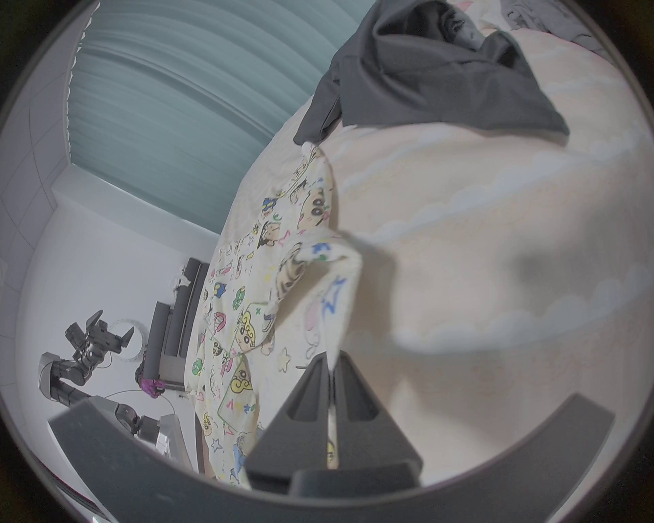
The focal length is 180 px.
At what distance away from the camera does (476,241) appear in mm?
75

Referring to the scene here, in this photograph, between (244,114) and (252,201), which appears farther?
(244,114)

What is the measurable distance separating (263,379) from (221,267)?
38.1cm

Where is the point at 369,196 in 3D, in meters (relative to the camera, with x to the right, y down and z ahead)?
(0.037, -0.055, 0.145)

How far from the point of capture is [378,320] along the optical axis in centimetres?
10.1

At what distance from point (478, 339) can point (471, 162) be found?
0.348ft

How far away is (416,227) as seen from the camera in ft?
0.340

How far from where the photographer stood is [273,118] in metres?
1.061

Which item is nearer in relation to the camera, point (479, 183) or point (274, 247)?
point (479, 183)

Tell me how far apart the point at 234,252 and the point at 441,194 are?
438 mm

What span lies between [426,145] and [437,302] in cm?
12.1

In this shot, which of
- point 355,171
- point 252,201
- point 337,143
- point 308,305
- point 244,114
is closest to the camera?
point 308,305

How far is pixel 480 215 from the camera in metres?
0.076

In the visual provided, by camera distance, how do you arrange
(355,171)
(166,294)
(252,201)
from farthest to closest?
(166,294) > (252,201) > (355,171)

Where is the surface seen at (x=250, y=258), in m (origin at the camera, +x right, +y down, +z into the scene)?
(-0.141, -0.005, 0.311)

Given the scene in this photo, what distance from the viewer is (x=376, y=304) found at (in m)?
0.106

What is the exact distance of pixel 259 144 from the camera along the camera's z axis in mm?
1235

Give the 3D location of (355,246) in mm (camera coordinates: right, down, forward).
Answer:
(23, -11, 137)

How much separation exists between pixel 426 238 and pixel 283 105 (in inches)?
57.21

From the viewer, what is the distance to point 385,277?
0.108 meters

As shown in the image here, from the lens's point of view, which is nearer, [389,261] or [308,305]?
[389,261]

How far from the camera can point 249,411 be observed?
15.2 cm

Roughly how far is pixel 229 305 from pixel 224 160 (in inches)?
63.32
